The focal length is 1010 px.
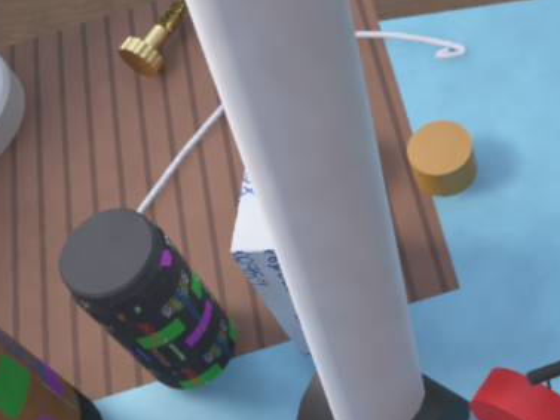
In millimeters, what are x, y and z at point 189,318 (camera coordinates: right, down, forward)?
(-58, 70, 675)

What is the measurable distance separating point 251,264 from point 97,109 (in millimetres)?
351

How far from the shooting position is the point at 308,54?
332 mm

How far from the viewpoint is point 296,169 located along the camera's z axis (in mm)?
374

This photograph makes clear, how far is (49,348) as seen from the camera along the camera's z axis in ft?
2.609

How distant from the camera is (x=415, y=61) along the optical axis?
838mm

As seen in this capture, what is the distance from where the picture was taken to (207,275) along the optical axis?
78.8 cm

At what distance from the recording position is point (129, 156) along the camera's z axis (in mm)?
871

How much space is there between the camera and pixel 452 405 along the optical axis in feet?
1.833

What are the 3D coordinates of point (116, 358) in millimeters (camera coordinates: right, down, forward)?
(-119, 109, 774)

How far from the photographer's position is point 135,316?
64.0 centimetres

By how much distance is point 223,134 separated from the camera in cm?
85.5

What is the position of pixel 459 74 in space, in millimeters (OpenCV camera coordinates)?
(147, -111, 818)
